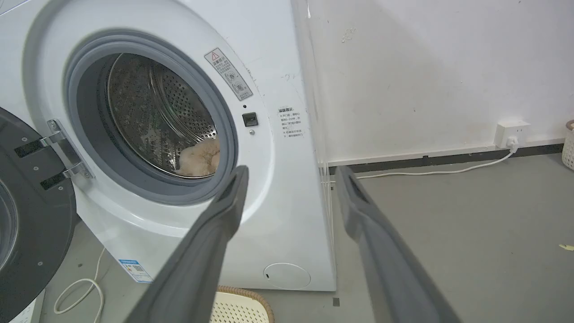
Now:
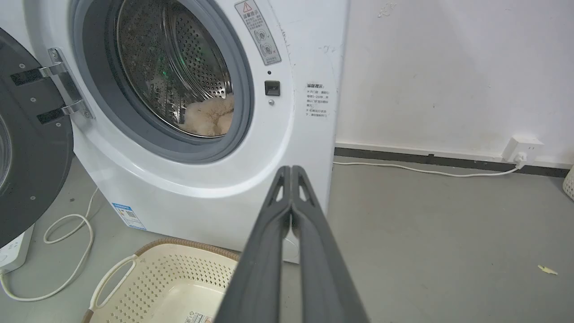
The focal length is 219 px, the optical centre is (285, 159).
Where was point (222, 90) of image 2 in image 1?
[213, 133]
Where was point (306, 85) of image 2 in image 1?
[278, 111]
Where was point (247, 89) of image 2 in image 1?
[228, 125]
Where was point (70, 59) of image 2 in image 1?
[68, 127]
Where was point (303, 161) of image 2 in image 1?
[292, 182]
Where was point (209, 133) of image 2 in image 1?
[204, 173]
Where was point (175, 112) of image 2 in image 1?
[171, 160]
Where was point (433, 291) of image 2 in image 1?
[459, 294]
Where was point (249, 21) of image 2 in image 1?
[219, 67]
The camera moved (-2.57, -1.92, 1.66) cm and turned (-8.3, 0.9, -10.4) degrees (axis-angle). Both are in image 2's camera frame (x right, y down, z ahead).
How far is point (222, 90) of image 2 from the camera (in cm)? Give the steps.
Match in image 1: (213, 133)
Lens distortion: small
Without the rotation = (213, 133) rotated by (8.3, -0.9, 10.4) degrees = (216, 86)
Disparity in x = 216 − 222 = -6 px, too small to triangulate
Estimated depth ≈ 66.3 cm
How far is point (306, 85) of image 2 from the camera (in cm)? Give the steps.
Match in image 1: (278, 111)
Lens distortion: small
Without the rotation = (278, 111) rotated by (8.3, -0.9, 10.4) degrees = (286, 76)
Disparity in x = 286 − 306 = -20 px
Pixels from centre = 286 − 285 = 1 px
Depth = (focal length × move right − pixels from centre × move ahead) ÷ disparity = (219 × (-2.57) − 1 × 1.66) ÷ (-20) = (-562.83 − 1.66) ÷ (-20) = -564.49 ÷ (-20) = 28.2 cm
